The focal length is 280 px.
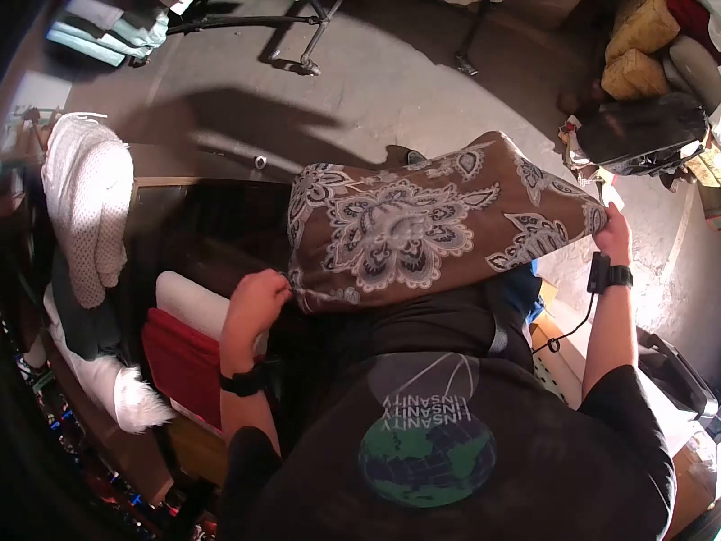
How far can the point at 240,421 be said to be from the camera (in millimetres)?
355

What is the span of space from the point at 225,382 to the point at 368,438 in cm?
24.8

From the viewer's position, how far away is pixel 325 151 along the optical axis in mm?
1163

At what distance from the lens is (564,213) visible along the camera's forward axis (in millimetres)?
384

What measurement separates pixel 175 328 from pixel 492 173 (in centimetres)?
69.0

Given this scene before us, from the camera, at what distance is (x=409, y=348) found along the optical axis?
31.7 centimetres

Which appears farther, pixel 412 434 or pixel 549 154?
pixel 549 154

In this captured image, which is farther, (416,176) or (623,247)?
(416,176)

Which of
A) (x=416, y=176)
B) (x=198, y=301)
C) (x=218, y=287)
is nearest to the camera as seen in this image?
(x=198, y=301)

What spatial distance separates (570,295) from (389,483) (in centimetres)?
132.2

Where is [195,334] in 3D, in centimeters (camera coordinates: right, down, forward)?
(-30.8, 11.8, 43.6)

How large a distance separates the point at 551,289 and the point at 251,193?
96.1cm

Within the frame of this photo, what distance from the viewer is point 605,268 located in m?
0.319

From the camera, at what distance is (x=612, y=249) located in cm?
33.2

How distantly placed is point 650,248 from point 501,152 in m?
1.431

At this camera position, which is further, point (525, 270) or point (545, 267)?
point (545, 267)

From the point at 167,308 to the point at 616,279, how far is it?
0.835 m

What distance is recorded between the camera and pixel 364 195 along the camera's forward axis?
0.519m

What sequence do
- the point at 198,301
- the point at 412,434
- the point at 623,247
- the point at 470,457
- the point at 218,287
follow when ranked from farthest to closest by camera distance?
the point at 218,287 → the point at 198,301 → the point at 623,247 → the point at 412,434 → the point at 470,457

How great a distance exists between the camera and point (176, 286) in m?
0.482

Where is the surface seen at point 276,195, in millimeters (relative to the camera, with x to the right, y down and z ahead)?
(-349, -298, 1065)

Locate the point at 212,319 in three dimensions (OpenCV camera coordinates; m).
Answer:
(-0.276, 0.091, 0.453)

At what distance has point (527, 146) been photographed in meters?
0.943
